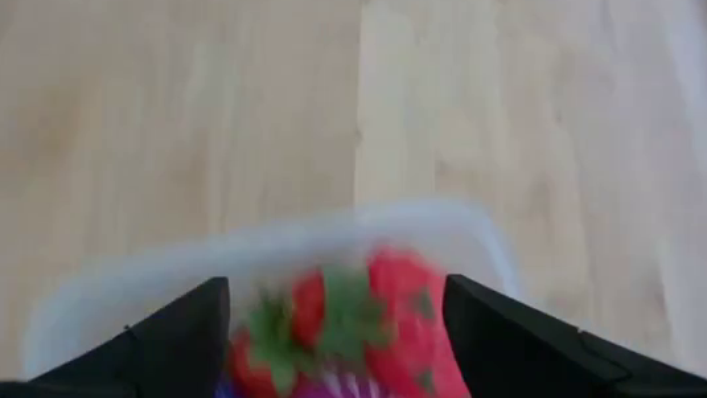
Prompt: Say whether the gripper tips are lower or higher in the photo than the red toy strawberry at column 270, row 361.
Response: higher

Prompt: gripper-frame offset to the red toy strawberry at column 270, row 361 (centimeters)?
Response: left 1.9, down 4.2, forward 2.6

